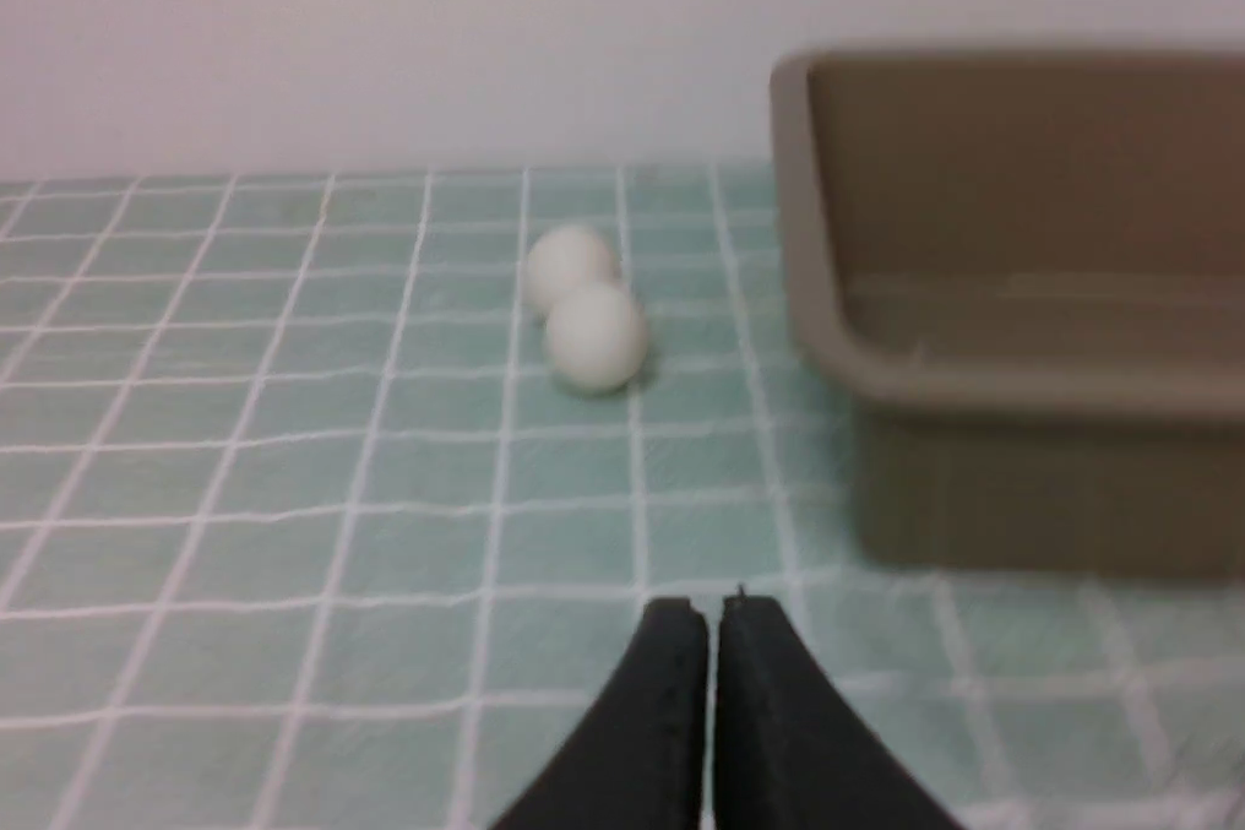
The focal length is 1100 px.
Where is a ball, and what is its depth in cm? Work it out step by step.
Position in the image: (598, 335)
Edges: (596, 285), (596, 392)
Size in the image = 392 - 285 = 107 px
Real size ≈ 4.0 cm
Distance from the camera = focal length · real size / size in the image = 1100 · 4.0 / 107 = 41.1 cm
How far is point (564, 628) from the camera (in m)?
0.328
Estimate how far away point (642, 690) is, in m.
0.093
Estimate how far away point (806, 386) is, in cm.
43.0
